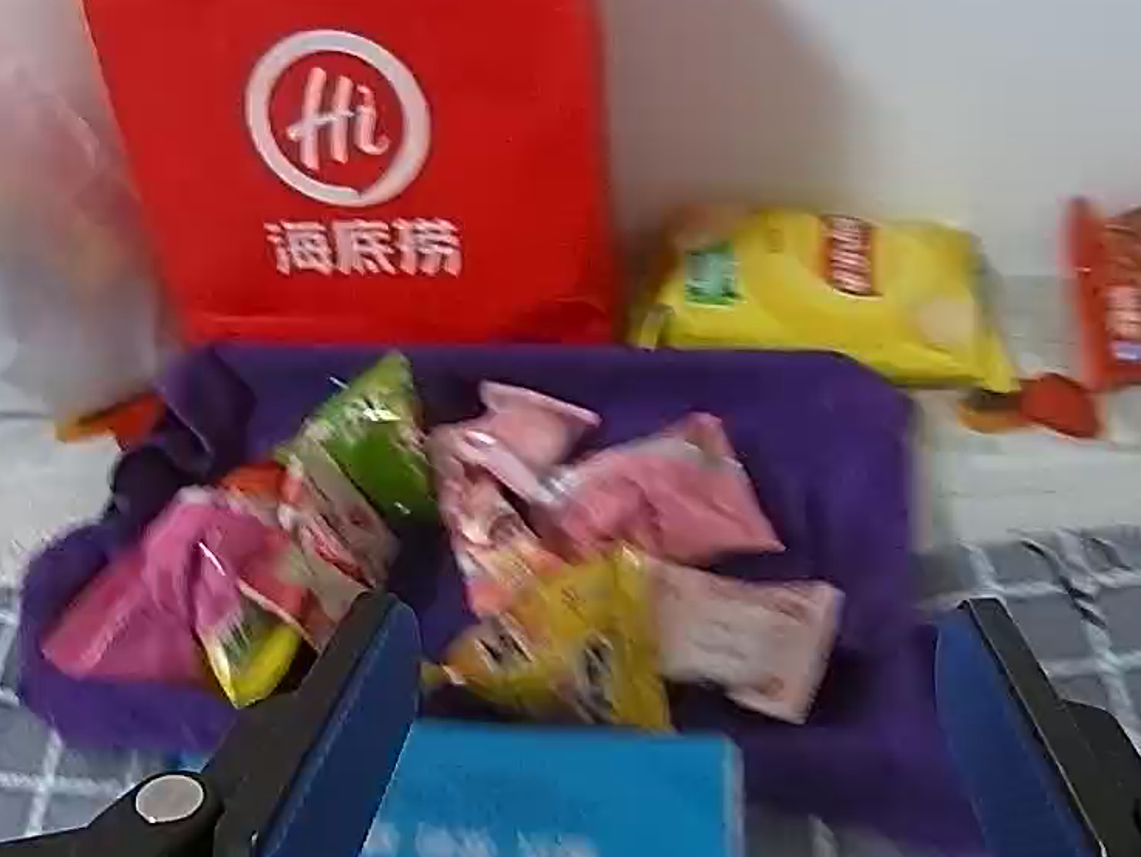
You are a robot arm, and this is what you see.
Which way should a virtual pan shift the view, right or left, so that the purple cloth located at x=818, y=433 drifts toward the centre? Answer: right
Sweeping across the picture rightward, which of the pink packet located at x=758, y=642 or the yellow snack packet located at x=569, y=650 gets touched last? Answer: the pink packet
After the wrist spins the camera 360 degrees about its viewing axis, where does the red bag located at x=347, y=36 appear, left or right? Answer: left
